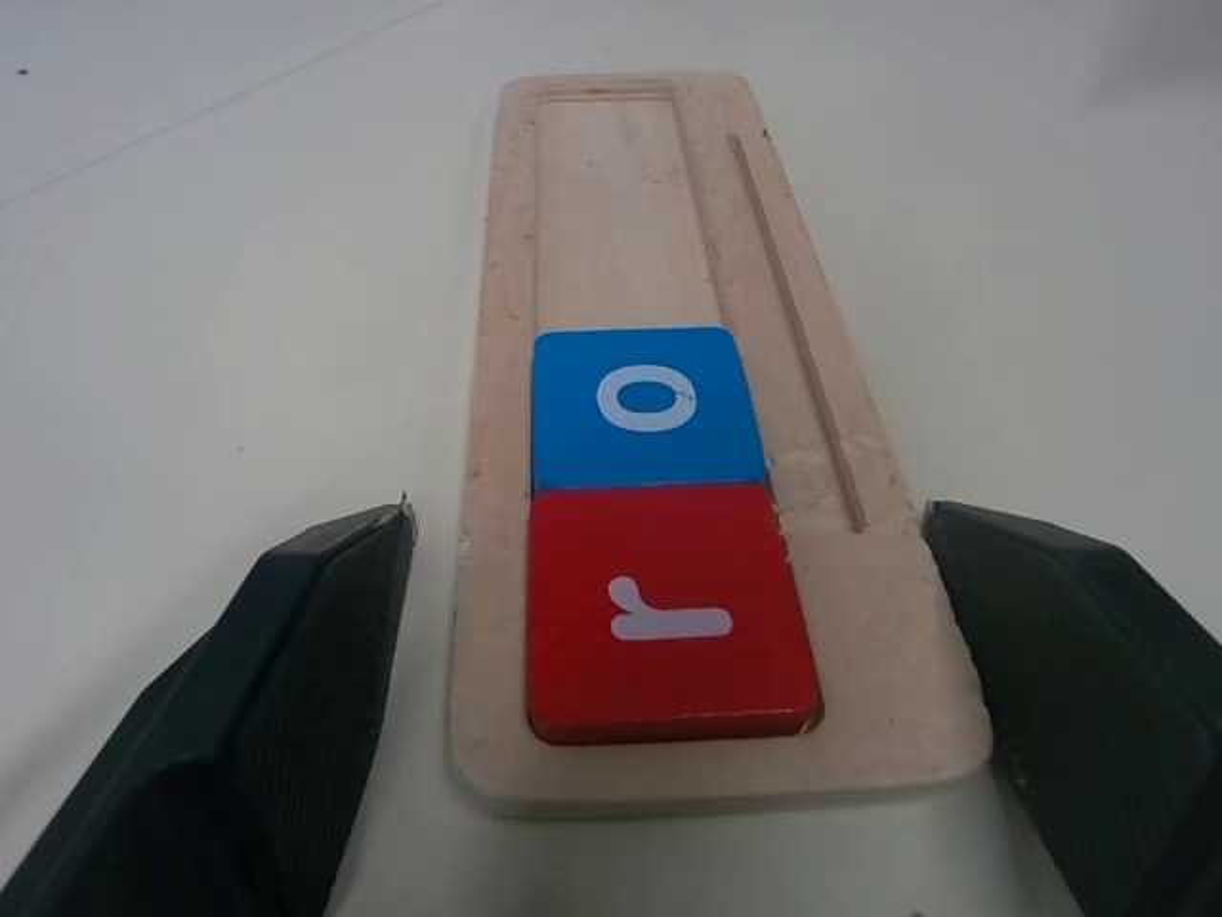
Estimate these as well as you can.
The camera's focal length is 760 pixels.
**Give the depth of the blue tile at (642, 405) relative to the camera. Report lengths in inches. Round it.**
4 in

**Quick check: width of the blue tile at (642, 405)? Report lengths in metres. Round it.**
0.03 m

